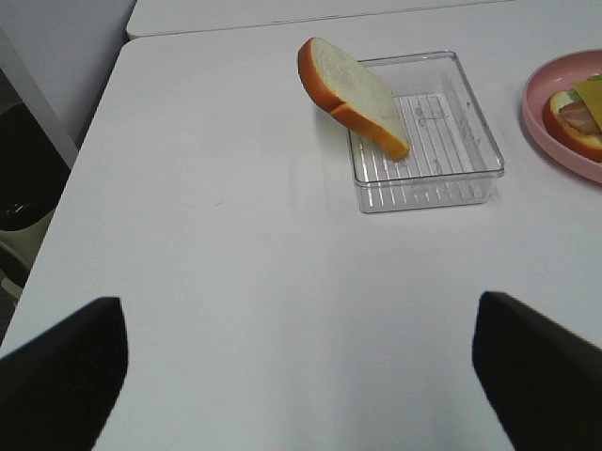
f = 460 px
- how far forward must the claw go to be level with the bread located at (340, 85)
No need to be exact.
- about 35 cm
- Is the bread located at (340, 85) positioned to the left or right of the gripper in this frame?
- right
